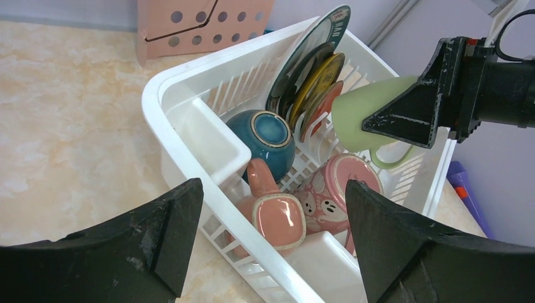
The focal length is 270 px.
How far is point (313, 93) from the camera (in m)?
0.409
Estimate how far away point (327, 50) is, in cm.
41.9
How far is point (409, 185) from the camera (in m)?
0.411
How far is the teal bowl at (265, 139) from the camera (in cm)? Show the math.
Physical size: about 10.3 cm
Edge pixels: (246, 110), (290, 168)
Size in the image = sqrt((290 - 246)^2 + (168 - 110)^2) = 73 px
Distance = focal length * physical size / size in the image = 270 * 10.3 / 73 = 38.1 cm
